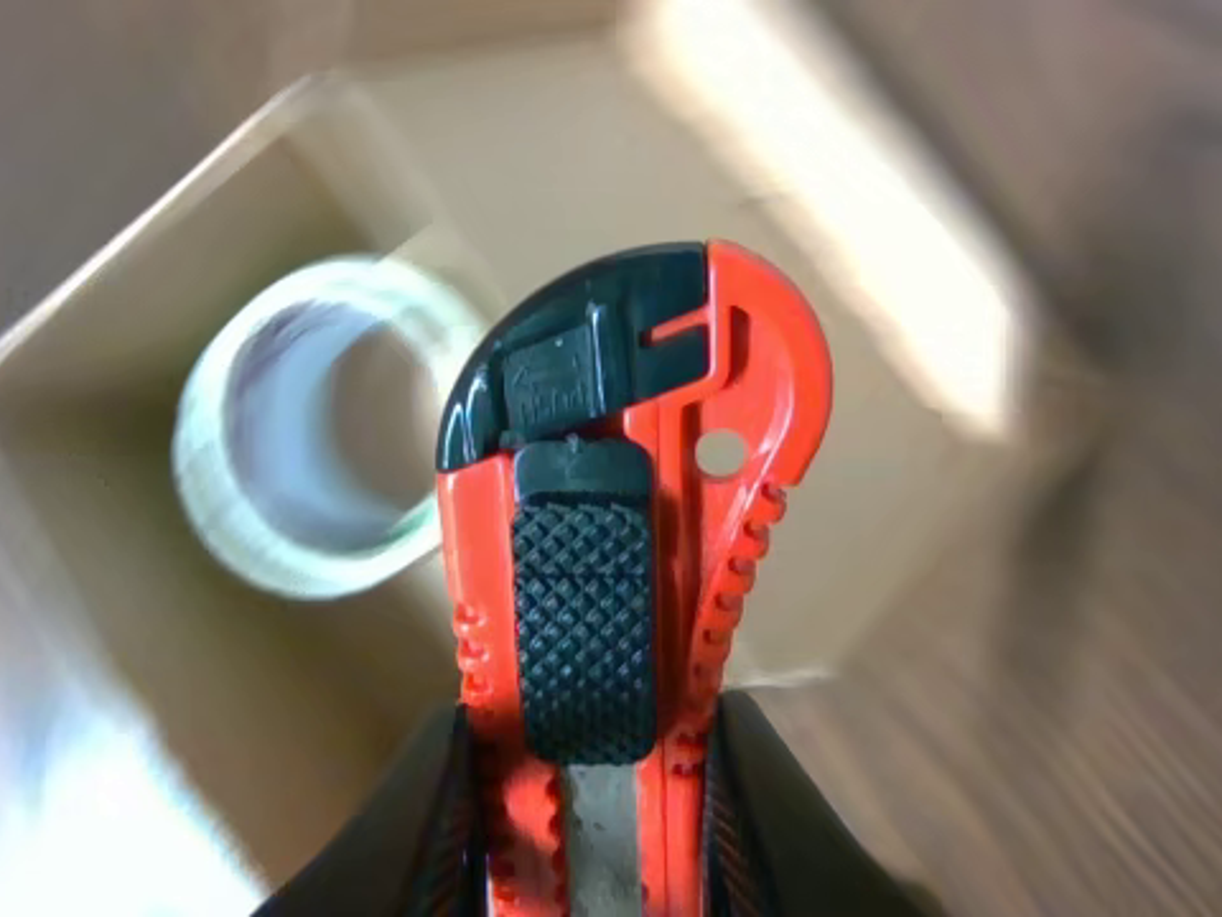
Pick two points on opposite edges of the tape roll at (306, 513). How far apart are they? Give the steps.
Actual size ≈ 10.1 cm
Edges: (285, 593), (351, 258)
Size in the image = √((351 − 285)² + (593 − 258)²) = 341 px
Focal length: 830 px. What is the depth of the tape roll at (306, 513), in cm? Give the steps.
Distance = focal length × actual size / size in the image = 830 × 10.1 / 341 = 24.6 cm
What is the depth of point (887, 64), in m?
0.292
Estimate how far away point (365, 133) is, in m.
0.231
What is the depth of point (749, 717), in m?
0.084
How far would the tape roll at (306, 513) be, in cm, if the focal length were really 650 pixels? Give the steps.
Distance = focal length × actual size / size in the image = 650 × 10.1 / 341 = 19.3 cm
